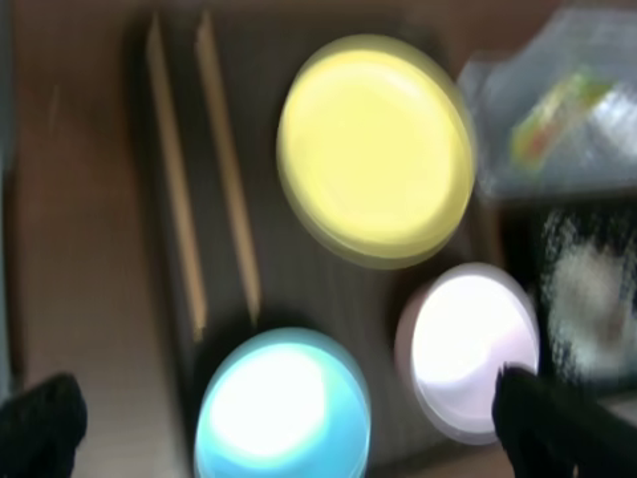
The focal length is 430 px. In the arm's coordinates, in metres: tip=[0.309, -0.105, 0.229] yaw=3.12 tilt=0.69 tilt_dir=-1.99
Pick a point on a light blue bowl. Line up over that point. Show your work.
Light blue bowl: at (283, 426)
Where the gripper would land: (180, 337)
Error right in the picture ~ 0.079 m
Error up in the picture ~ -0.066 m
Picture right, in the arm's axes = (cos(yaw), sin(yaw)) = (cos(3.12), sin(3.12)) = (-1.000, 0.022)
Picture up, in the arm's axes = (-sin(yaw), cos(yaw)) = (-0.022, -1.000)
Move = error right * picture right + error up * picture up = 0.079 * (-1.000, 0.022) + (-0.066) * (-0.022, -1.000) = (-0.078, 0.068) m
New position = tip + move = (0.309, -0.105) + (-0.078, 0.068) = (0.231, -0.037) m
Distance to move = sqrt((-0.078)**2 + 0.068**2) = 0.103 m
Already lined up (within 0.02 m)? 0.103 >= 0.02, so no
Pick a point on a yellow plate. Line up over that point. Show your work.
Yellow plate: at (374, 144)
Where the gripper would land: (180, 337)
Error right in the picture ~ 0.163 m
Error up in the picture ~ 0.171 m
Picture right, in the arm's axes = (cos(yaw), sin(yaw)) = (cos(3.12), sin(3.12)) = (-1.000, 0.022)
Picture up, in the arm's axes = (-sin(yaw), cos(yaw)) = (-0.022, -1.000)
Move = error right * picture right + error up * picture up = 0.163 * (-1.000, 0.022) + 0.171 * (-0.022, -1.000) = (-0.167, -0.167) m
New position = tip + move = (0.309, -0.105) + (-0.167, -0.167) = (0.142, -0.272) m
Distance to move = sqrt((-0.167)**2 + (-0.167)**2) = 0.236 m
Already lined up (within 0.02 m)? 0.236 >= 0.02, so no
